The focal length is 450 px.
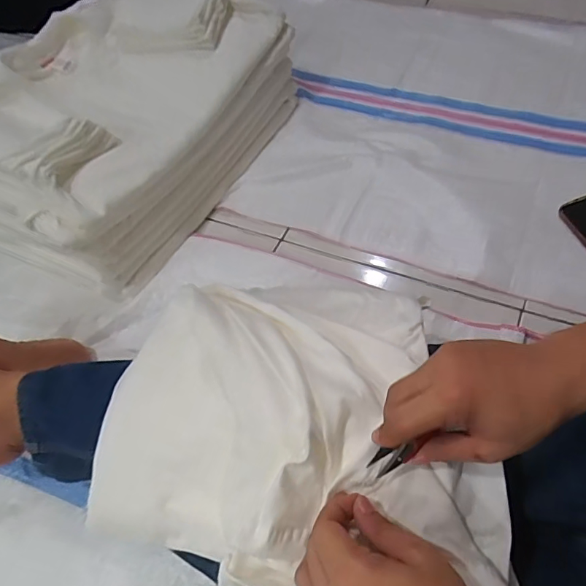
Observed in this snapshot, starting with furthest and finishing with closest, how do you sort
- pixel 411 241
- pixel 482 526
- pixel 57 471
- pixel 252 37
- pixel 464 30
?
1. pixel 464 30
2. pixel 252 37
3. pixel 411 241
4. pixel 57 471
5. pixel 482 526

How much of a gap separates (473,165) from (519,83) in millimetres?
311

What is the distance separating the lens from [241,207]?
2.635ft

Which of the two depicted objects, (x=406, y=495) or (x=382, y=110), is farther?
(x=382, y=110)

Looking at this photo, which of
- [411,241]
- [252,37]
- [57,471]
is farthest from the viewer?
[252,37]

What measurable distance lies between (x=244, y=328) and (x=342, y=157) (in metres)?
0.513

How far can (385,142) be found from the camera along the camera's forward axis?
812 millimetres

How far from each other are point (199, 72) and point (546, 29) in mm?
725

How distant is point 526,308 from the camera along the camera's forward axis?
1.965 feet

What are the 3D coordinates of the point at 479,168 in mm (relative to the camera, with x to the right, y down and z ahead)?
(332, -219, 744)

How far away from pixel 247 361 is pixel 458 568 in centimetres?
22.0

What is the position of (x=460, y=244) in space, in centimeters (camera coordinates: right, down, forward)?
(26.7, -7.6, 66.7)

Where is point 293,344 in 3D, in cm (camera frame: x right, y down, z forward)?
(0.4, 4.5, 38.8)

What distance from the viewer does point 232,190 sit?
0.822 metres

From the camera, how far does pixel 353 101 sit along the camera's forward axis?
2.925ft

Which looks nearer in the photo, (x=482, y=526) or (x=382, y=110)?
(x=482, y=526)

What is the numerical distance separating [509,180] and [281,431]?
0.624m

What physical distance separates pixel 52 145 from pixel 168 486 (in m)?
0.473

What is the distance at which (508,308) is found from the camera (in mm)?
602

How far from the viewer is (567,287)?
0.599 meters

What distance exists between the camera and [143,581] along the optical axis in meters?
0.516

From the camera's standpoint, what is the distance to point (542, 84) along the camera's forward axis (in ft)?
2.864

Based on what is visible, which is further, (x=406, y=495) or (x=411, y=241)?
(x=411, y=241)
